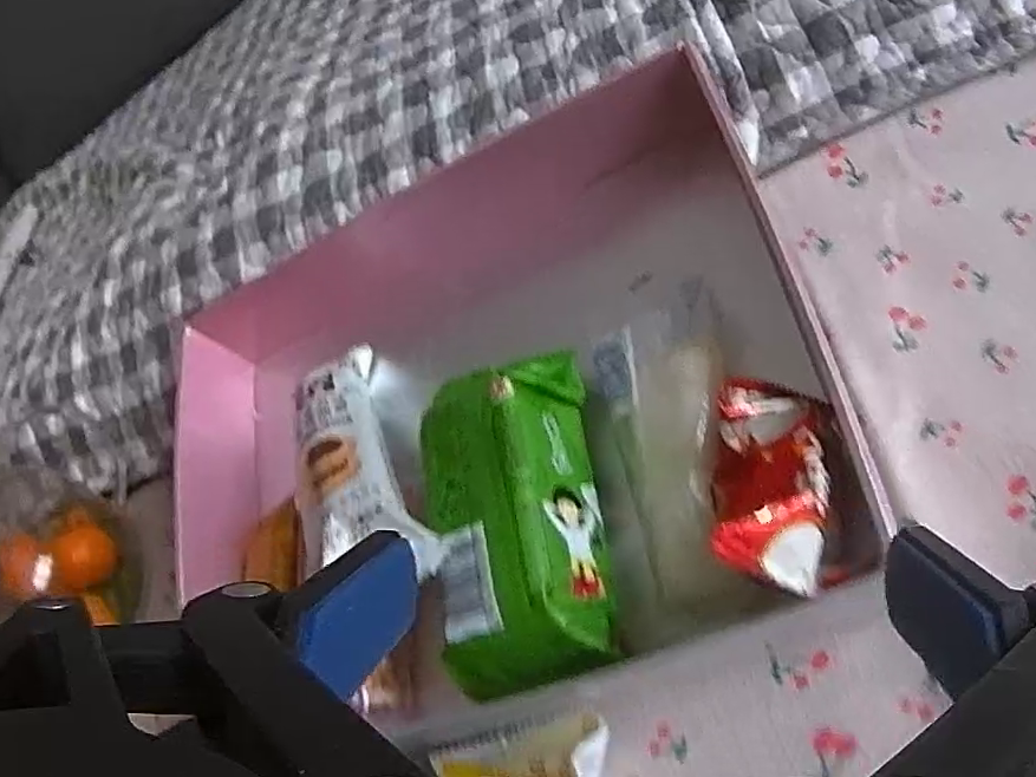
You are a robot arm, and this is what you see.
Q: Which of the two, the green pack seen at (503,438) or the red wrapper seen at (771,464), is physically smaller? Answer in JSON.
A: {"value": "red wrapper"}
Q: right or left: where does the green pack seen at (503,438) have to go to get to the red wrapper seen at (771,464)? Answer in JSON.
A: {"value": "right"}
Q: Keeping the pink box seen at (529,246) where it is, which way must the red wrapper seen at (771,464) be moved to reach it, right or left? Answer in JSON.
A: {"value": "left"}
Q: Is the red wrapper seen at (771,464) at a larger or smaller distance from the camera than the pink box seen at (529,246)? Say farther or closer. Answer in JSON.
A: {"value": "closer"}
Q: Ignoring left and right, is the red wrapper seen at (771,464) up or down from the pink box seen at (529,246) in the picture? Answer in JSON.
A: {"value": "down"}
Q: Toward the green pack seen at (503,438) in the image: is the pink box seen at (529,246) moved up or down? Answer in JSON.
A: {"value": "down"}
